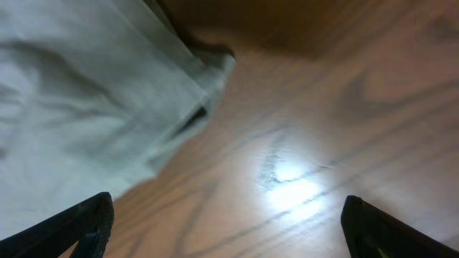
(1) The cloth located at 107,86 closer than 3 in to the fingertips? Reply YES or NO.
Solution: NO.
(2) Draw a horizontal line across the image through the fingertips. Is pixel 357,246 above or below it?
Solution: Below.
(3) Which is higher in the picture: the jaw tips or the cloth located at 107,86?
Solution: The cloth located at 107,86.
